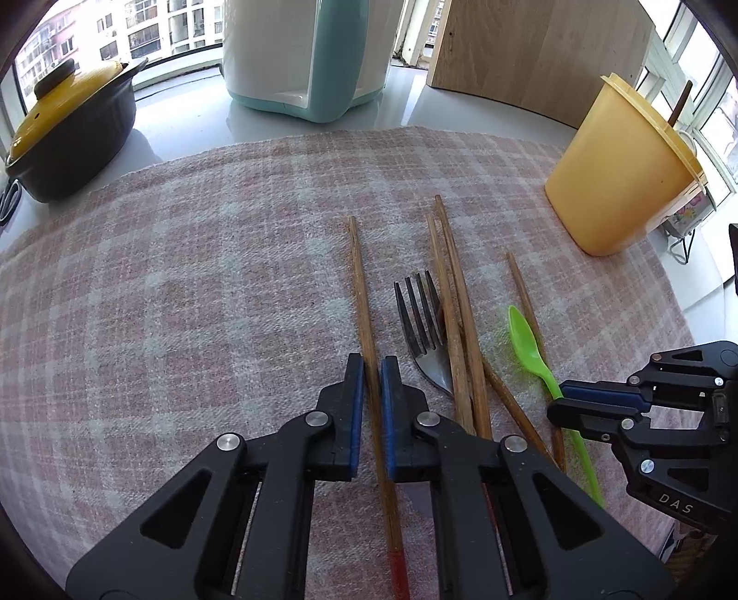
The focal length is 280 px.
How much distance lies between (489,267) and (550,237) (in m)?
0.082

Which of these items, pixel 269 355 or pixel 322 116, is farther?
pixel 322 116

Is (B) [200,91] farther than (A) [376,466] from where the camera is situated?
Yes

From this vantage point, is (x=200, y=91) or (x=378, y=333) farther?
(x=200, y=91)

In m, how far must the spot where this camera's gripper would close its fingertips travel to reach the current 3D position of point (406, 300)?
0.038

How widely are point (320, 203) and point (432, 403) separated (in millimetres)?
127

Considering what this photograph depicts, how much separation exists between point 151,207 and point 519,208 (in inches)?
10.74

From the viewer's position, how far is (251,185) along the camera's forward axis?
0.533 ft

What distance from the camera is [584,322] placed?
0.164m

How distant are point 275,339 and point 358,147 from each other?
153mm

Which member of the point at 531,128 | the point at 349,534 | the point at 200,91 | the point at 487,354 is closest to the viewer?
the point at 349,534

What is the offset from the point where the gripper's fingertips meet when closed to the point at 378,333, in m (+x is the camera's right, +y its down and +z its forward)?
(0.004, -0.015, 0.005)

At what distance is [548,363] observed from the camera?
14.4cm

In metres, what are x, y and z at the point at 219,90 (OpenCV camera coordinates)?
(-0.169, -0.225, 0.225)

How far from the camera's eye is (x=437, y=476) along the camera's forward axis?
64mm

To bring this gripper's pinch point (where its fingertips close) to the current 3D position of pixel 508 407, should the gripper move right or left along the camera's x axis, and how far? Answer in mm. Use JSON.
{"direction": "right", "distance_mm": 72}

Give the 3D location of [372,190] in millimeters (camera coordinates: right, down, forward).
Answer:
(1, -65, 176)

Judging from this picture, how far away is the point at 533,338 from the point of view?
0.454 ft

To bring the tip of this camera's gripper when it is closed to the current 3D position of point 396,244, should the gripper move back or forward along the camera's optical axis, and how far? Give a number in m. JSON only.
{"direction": "forward", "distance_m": 0.029}

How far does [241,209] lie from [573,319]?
9.09 inches

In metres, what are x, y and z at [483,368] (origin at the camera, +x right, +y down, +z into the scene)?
(0.055, 0.037, 0.127)

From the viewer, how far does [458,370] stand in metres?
0.124

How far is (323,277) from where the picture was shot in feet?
0.469

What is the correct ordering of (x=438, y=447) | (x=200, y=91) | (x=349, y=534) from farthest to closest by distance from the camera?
1. (x=200, y=91)
2. (x=349, y=534)
3. (x=438, y=447)

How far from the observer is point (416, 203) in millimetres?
178

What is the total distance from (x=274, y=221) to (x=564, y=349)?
0.647 ft

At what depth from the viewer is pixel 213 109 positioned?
0.675 ft
